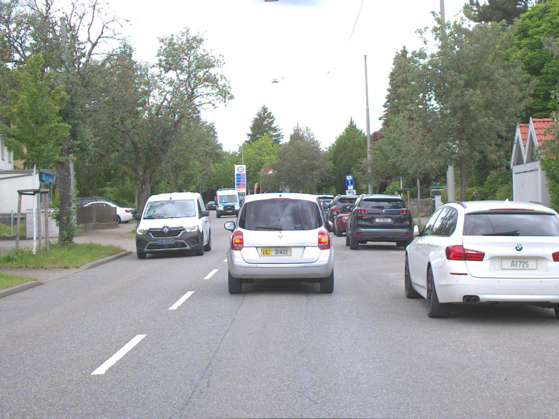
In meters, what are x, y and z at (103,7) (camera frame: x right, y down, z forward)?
(-5.18, -5.90, 35.20)

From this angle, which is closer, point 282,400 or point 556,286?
point 282,400

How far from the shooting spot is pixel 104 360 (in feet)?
38.1

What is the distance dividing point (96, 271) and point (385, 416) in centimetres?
1992

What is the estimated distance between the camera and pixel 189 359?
11347mm

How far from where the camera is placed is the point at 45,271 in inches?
1083

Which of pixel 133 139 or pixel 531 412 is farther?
pixel 133 139

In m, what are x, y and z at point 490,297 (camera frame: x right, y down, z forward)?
(2.46, 1.02, 13.93)

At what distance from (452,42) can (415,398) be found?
996 inches

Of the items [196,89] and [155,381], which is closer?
[155,381]

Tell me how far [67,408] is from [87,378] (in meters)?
1.47

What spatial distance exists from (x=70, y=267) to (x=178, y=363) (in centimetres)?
1764

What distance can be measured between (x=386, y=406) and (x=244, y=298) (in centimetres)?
937

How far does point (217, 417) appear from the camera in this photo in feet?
27.4

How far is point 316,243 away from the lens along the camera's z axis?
17742 millimetres

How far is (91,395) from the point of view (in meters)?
9.58

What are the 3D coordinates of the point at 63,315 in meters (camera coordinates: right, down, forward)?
(-3.03, 1.48, 16.84)

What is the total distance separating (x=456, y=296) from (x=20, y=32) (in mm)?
21784

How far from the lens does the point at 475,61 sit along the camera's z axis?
33.6m

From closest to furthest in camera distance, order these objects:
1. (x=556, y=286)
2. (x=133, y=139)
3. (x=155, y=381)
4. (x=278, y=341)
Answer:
1. (x=155, y=381)
2. (x=278, y=341)
3. (x=556, y=286)
4. (x=133, y=139)

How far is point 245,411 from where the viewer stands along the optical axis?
8550 millimetres

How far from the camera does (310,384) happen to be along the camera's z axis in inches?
388

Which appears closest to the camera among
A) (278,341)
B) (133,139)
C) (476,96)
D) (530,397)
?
(530,397)
